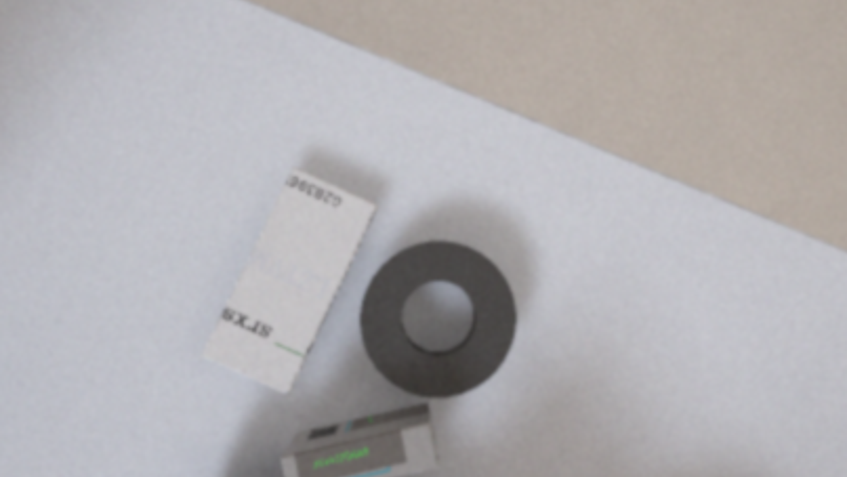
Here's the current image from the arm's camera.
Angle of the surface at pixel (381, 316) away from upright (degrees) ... 90
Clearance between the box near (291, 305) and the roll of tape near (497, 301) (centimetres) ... 1.1
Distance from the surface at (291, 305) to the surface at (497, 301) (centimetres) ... 8.8
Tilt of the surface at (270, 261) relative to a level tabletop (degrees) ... 0
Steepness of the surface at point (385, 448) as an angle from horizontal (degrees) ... 0
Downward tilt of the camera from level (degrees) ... 89
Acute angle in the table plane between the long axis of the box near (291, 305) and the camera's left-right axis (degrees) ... 65
